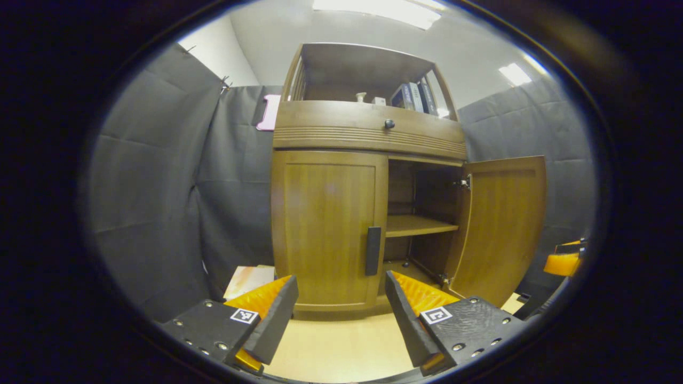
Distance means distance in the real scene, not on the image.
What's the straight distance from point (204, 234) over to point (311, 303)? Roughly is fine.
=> 37 centimetres
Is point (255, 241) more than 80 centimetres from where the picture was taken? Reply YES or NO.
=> NO
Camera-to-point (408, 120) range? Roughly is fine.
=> 18 centimetres
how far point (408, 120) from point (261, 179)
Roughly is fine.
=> 35 centimetres
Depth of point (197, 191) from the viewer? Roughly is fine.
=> 33 centimetres
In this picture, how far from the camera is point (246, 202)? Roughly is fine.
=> 37 centimetres
